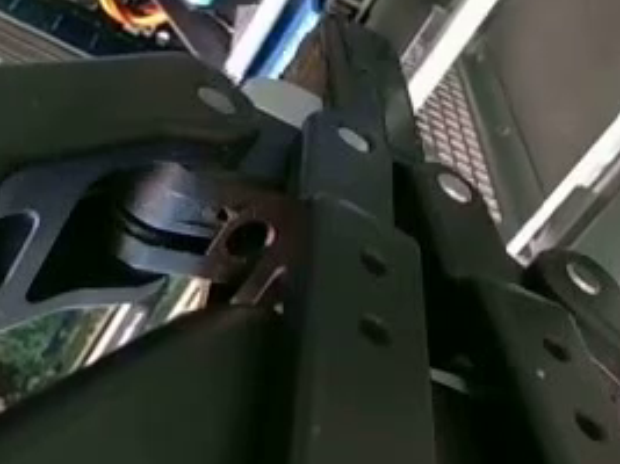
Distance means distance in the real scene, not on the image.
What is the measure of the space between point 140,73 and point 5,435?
0.173 ft

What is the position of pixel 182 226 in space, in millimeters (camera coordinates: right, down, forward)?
(-15, -1, 110)

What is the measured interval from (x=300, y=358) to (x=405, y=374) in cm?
1.0

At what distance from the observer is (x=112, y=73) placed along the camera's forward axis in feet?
0.343

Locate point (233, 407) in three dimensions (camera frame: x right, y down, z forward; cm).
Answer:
(-0.7, 1.5, 7.9)

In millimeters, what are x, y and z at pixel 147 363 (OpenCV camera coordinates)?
(-14, 11, 79)

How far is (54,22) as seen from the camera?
32.7 cm

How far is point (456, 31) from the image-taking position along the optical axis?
0.204 metres

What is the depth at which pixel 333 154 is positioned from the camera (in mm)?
115

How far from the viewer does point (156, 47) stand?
350 millimetres

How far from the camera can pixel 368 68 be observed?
0.145 metres

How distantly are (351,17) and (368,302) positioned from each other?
0.128m

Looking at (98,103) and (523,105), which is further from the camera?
(523,105)

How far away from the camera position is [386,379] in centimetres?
8.0

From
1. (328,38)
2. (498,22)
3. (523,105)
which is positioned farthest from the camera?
(498,22)

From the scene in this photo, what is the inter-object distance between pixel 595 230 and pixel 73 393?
163 mm

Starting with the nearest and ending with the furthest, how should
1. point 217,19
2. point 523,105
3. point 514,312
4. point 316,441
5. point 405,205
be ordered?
point 316,441 < point 514,312 < point 405,205 < point 217,19 < point 523,105

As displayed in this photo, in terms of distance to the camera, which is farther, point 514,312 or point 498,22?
point 498,22

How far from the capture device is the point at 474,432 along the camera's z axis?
0.300ft

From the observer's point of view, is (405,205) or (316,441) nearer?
(316,441)

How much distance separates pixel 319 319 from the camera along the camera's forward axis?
0.272 feet

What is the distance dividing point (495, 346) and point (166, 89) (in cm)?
4.7
